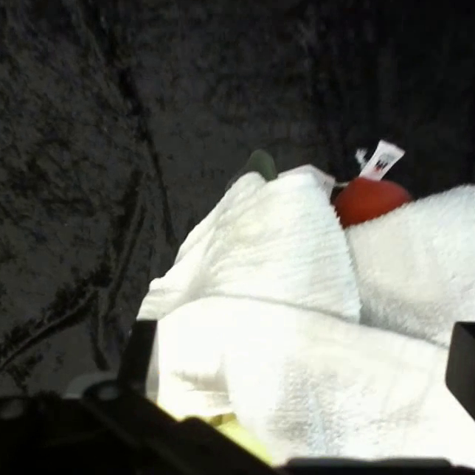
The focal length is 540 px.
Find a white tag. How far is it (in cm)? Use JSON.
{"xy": [386, 155], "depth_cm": 36.1}
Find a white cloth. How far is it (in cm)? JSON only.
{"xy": [307, 310], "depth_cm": 29.7}
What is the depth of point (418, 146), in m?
0.386
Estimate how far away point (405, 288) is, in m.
0.318
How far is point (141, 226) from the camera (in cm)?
42.4
